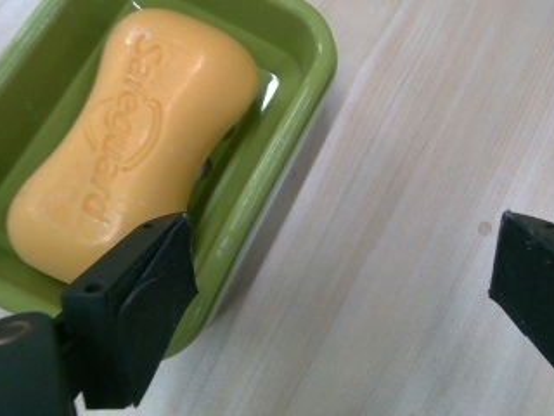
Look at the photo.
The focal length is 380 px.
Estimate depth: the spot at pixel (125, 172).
It's roughly 10.8 cm from the lens.
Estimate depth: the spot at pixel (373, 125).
It's roughly 15.8 cm from the lens.
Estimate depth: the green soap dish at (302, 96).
It's roughly 12.2 cm from the lens.
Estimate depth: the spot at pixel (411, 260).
It's roughly 14.9 cm from the lens.
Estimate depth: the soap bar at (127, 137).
It's roughly 10.9 cm from the lens.
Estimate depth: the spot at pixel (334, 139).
It's roughly 15.6 cm from the lens.
